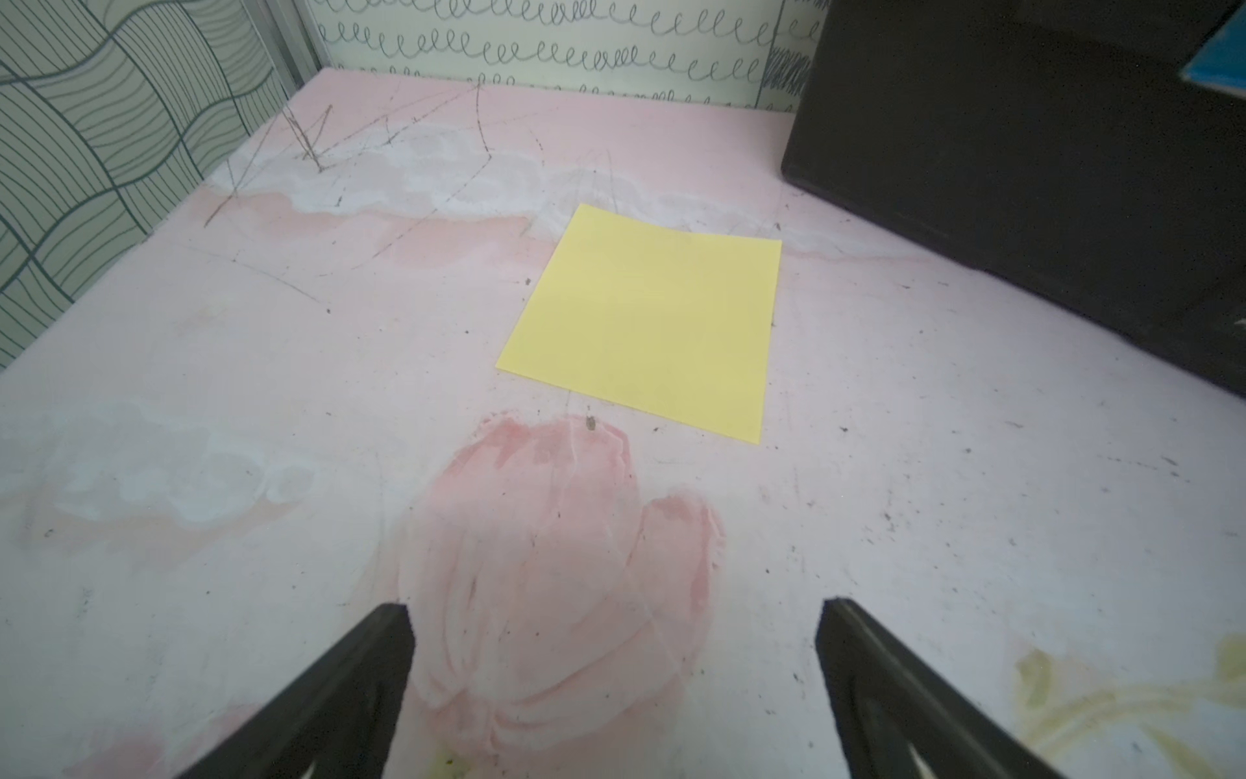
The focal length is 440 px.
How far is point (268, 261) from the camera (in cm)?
23.4
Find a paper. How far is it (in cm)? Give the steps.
Location: (642, 328)
Edges: (539, 279), (768, 342)
Size in pixels = sqrt((768 - 539)^2 + (342 - 279)^2) = 238 px
Real size: about 12.1 cm
Depth = focal length * real size / size in pixels = 440 * 12.1 / 238 = 22.4 cm
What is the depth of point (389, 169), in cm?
28.4
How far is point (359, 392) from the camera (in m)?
0.19
